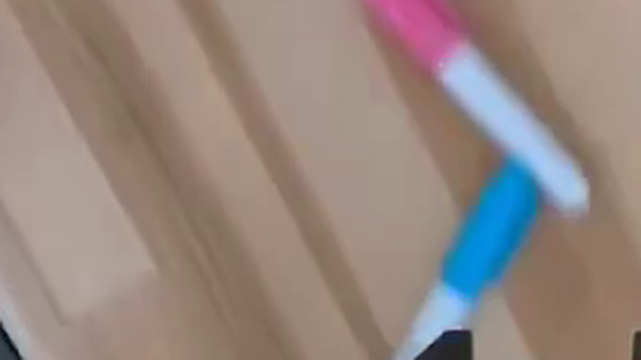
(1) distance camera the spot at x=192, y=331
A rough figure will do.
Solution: 23 cm
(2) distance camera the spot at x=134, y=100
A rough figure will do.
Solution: 23 cm
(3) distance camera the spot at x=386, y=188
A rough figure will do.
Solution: 21 cm
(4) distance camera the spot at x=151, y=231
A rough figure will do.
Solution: 23 cm
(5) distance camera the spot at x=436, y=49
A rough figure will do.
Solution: 19 cm
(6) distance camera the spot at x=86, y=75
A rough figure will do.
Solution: 23 cm
